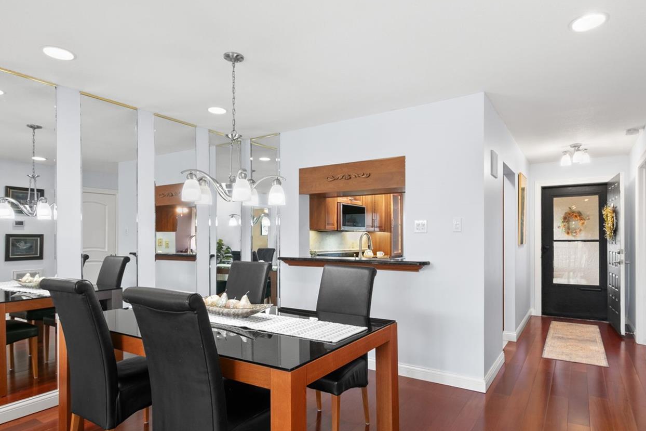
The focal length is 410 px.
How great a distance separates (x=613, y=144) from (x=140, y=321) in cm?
553

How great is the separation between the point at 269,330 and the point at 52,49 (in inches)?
86.1

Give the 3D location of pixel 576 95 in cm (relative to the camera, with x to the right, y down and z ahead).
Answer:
(209, -98, 331)

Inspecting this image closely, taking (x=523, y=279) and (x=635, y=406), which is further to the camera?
(x=523, y=279)

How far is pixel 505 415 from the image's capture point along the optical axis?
272 centimetres

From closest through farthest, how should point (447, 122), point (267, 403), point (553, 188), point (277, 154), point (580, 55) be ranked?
point (267, 403) < point (580, 55) < point (447, 122) < point (277, 154) < point (553, 188)

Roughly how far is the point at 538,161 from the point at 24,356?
6564mm

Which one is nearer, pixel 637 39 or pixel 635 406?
pixel 637 39

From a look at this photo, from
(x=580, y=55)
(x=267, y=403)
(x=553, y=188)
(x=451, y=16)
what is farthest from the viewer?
(x=553, y=188)

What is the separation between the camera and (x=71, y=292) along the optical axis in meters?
2.09

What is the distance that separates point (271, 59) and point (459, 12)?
1.20 metres

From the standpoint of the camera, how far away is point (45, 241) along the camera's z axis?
3.26 metres

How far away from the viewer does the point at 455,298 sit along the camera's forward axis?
336cm

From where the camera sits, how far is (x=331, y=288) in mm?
2896

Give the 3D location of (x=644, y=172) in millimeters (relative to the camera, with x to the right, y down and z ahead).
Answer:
(3378, -453, 4149)

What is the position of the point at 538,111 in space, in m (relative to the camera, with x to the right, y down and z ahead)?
(1.99, -0.96, 3.72)

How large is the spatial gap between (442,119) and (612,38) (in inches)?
52.6

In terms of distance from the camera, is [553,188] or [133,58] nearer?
[133,58]

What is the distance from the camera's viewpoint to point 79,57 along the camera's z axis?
2813mm

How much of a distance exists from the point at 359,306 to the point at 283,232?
1977mm

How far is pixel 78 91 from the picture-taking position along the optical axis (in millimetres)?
3446

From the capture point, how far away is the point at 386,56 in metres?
2.68

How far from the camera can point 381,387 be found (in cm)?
232
